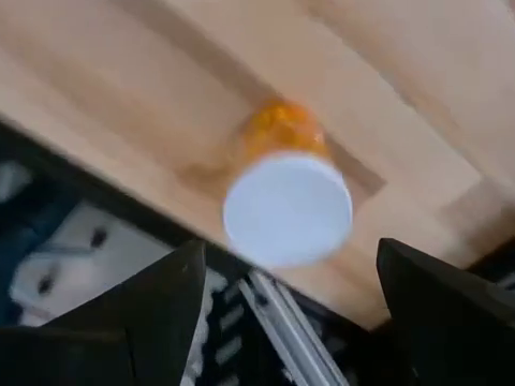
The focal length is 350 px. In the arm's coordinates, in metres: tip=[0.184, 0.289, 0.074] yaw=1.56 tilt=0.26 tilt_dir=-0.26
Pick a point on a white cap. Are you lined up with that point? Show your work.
White cap: at (289, 202)
Where the gripper would land: (298, 220)
Error right in the image ≈ -0.003 m
Error up in the image ≈ 0.007 m
Image right, in the arm's axes = (cos(yaw), sin(yaw)) = (cos(1.56), sin(1.56)) = (0.011, 1.000)
Image up, in the arm's axes = (-sin(yaw), cos(yaw)) = (-1.000, 0.011)
Move = error right × image right + error up × image up = -0.003 × (0.011, 1.000) + 0.007 × (-1.000, 0.011) = (-0.007, -0.003) m
Target = tip + move = (0.184, 0.289) + (-0.007, -0.003) = (0.177, 0.286) m
Distance to move = √((-0.007)² + (-0.003)²) = 0.008 m
Lined up (within 0.02 m)? 0.008 < 0.02, so yes
